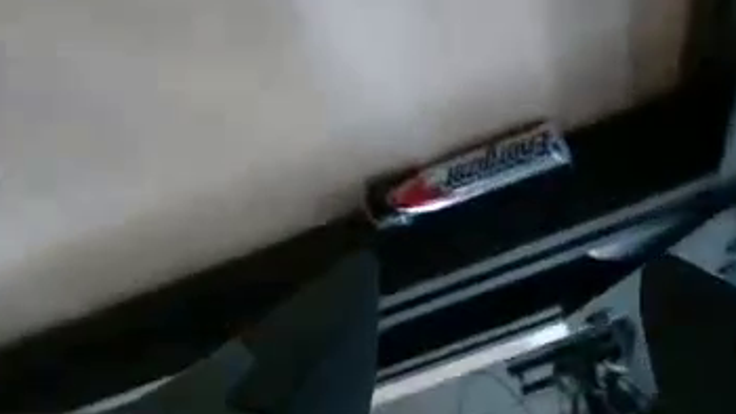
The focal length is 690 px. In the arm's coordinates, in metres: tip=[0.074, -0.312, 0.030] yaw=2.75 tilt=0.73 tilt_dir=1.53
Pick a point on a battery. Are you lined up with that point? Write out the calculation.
Battery: at (472, 175)
Spot straight below the gripper: (457, 97)
Error right in the image ~ 0.001 m
Error up in the image ~ -0.021 m
Image right, in the arm's axes = (cos(yaw), sin(yaw)) = (cos(2.75), sin(2.75)) = (-0.924, 0.382)
Image up, in the arm's axes = (-sin(yaw), cos(yaw)) = (-0.382, -0.924)
Move = error right * image right + error up * image up = 0.001 * (-0.924, 0.382) + (-0.021) * (-0.382, -0.924) = (0.007, 0.020) m
Goal = tip + move = (0.074, -0.312) + (0.007, 0.020) = (0.081, -0.292) m
Distance to move = sqrt(0.007**2 + 0.020**2) = 0.021 m
Lined up (within 0.02 m)? 0.021 >= 0.02, so no
